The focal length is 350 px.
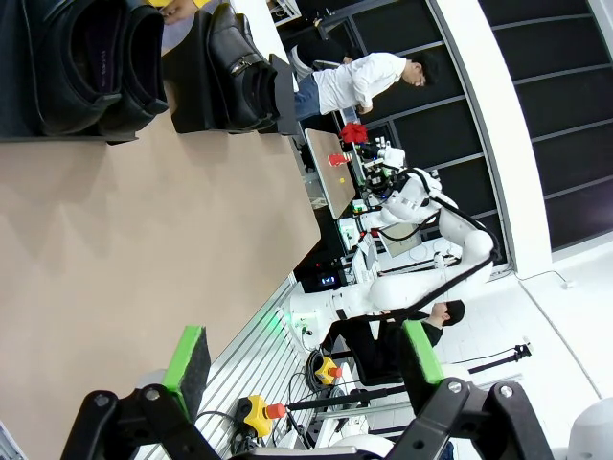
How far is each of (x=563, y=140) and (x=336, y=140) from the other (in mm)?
3008

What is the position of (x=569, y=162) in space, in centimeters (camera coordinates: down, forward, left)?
(-90.5, 337.8, -327.3)

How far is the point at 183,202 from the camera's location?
22.43 inches

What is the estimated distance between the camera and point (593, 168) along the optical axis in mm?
3264

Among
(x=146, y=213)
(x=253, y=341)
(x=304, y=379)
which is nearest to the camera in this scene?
(x=146, y=213)

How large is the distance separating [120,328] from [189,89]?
431mm

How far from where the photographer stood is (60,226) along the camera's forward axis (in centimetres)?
32.6

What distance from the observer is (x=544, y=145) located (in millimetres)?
3444

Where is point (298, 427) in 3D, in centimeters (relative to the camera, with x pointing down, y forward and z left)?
(54.4, 88.2, 2.1)

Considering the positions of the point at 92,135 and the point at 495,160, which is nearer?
the point at 92,135

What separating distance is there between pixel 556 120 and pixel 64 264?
4.677 metres

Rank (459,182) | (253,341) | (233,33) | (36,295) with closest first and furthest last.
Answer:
1. (36,295)
2. (233,33)
3. (253,341)
4. (459,182)

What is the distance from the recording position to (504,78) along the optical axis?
3386 mm

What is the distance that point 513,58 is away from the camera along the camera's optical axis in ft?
10.714

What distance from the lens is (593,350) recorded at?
6.907 feet

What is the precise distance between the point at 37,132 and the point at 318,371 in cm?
113.7

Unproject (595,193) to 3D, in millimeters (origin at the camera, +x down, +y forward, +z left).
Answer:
(-542, 3333, -3713)

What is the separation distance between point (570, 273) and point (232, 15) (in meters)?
4.335

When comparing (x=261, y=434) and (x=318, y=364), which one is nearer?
(x=261, y=434)

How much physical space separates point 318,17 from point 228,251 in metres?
4.506

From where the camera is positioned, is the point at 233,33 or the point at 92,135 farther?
the point at 233,33

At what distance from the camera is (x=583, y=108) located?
122.18 inches

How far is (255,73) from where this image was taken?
2.023ft
